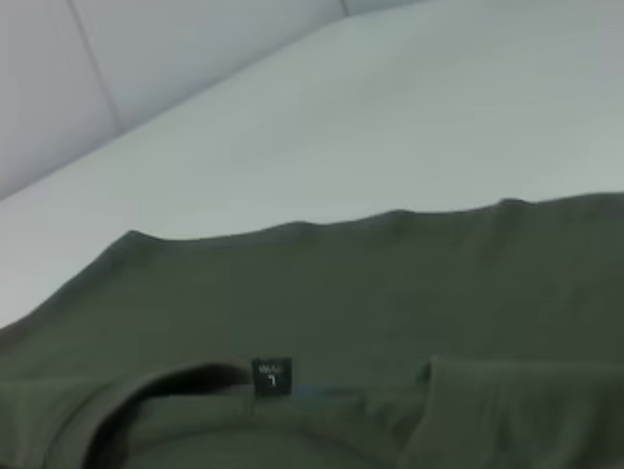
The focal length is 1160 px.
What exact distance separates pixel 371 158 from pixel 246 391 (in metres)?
0.349

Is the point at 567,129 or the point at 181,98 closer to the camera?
the point at 567,129

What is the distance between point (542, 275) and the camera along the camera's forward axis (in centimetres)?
50.8

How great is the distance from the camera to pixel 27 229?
920 millimetres

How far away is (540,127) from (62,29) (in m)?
0.581

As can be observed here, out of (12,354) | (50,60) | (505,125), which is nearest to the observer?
(12,354)

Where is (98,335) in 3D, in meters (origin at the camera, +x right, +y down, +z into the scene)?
(-0.112, 0.053, 0.624)

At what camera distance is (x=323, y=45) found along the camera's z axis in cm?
129.9

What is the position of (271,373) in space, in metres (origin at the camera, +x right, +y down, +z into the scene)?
(-0.016, 0.055, 0.466)

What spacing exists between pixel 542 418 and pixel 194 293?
293 millimetres

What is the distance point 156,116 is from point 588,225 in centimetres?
74.7

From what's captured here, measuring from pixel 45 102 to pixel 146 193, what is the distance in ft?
0.887

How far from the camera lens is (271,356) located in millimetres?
517

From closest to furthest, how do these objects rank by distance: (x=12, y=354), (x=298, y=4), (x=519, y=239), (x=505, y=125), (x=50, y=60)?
(x=519, y=239) < (x=12, y=354) < (x=505, y=125) < (x=50, y=60) < (x=298, y=4)

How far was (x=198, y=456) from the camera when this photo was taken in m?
0.447

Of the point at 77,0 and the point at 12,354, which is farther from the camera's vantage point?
the point at 77,0

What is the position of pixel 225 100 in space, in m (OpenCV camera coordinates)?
(-0.087, -0.135, 1.175)

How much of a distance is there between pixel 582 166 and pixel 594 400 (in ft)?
0.881

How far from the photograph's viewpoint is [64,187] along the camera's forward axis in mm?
1033

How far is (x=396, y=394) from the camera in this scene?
0.434 metres

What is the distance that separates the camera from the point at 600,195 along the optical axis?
577mm

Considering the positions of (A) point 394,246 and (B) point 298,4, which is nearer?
(A) point 394,246

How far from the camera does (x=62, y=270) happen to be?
0.773 metres
